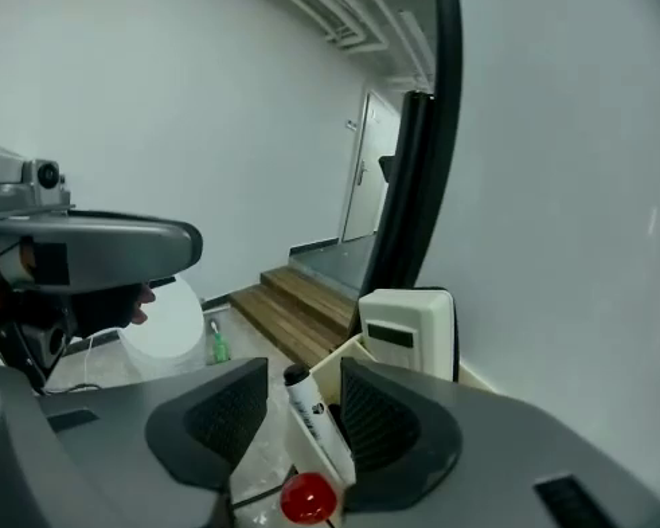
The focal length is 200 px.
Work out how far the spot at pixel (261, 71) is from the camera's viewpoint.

Roughly 107.2 cm

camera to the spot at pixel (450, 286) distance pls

Roughly 13.3 cm

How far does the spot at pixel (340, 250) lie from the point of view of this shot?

Roughly 251.1 cm

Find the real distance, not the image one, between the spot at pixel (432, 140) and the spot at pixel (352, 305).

Roughly 156.1 cm

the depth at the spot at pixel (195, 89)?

Roughly 81.2 cm

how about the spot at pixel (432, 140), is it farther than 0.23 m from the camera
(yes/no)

No

